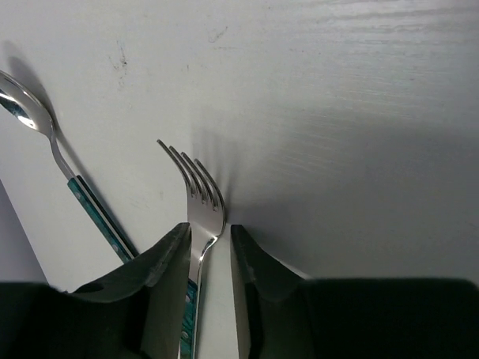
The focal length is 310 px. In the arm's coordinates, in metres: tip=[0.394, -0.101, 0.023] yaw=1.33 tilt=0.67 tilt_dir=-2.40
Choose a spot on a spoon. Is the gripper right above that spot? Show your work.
Spoon: at (7, 91)
Spot straight below the gripper: (219, 223)
Error right in the picture ≈ -0.163 m
Error up in the picture ≈ 0.046 m
Picture right, in the arm's axes = (cos(yaw), sin(yaw)) = (cos(1.33), sin(1.33)) = (0.238, 0.971)
Picture up, in the arm's axes = (-sin(yaw), cos(yaw)) = (-0.971, 0.238)
Move = error right × picture right + error up × picture up = -0.163 × (0.238, 0.971) + 0.046 × (-0.971, 0.238) = (-0.083, -0.147) m
Target = tip + move = (0.394, -0.101) + (-0.083, -0.147) = (0.311, -0.248) m
Distance to move = √((-0.083)² + (-0.147)²) = 0.169 m
Lined up (within 0.02 m)? 0.169 ≥ 0.02, so no
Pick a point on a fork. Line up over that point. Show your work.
Fork: at (205, 203)
Spot straight below the gripper: (219, 223)
Error right in the picture ≈ -0.008 m
Error up in the picture ≈ 0.007 m
Picture right, in the arm's axes = (cos(yaw), sin(yaw)) = (cos(1.33), sin(1.33)) = (0.238, 0.971)
Picture up, in the arm's axes = (-sin(yaw), cos(yaw)) = (-0.971, 0.238)
Move = error right × picture right + error up × picture up = -0.008 × (0.238, 0.971) + 0.007 × (-0.971, 0.238) = (-0.009, -0.006) m
Target = tip + move = (0.394, -0.101) + (-0.009, -0.006) = (0.385, -0.107) m
Distance to move = √((-0.009)² + (-0.006)²) = 0.011 m
Lined up before moving (within 0.02 m)? 0.011 < 0.02, so yes
